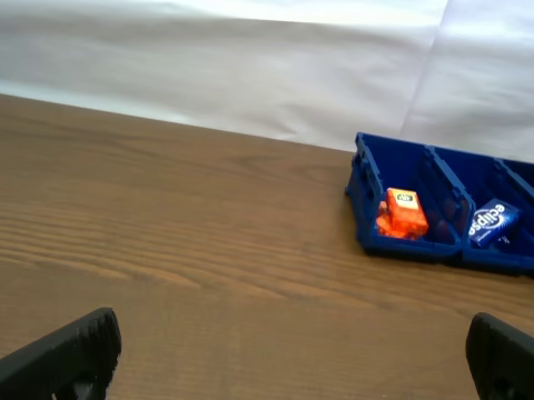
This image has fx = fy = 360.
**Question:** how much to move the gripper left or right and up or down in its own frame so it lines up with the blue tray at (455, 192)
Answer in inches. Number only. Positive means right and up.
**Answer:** [6.5, -3.6]

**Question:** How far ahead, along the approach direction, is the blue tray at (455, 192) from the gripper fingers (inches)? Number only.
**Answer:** 11.4

